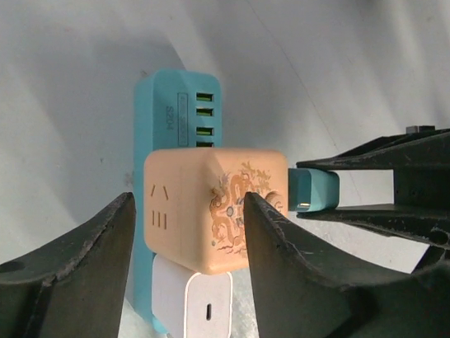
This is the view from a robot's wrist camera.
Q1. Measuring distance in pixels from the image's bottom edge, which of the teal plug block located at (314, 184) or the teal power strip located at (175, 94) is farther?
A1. the teal power strip

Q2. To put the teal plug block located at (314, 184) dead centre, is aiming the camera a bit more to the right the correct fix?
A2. yes

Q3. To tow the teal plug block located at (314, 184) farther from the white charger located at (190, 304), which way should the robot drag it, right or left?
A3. right

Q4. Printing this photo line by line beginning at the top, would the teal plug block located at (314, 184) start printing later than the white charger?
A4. no

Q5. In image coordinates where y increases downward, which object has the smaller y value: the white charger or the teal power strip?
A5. the teal power strip

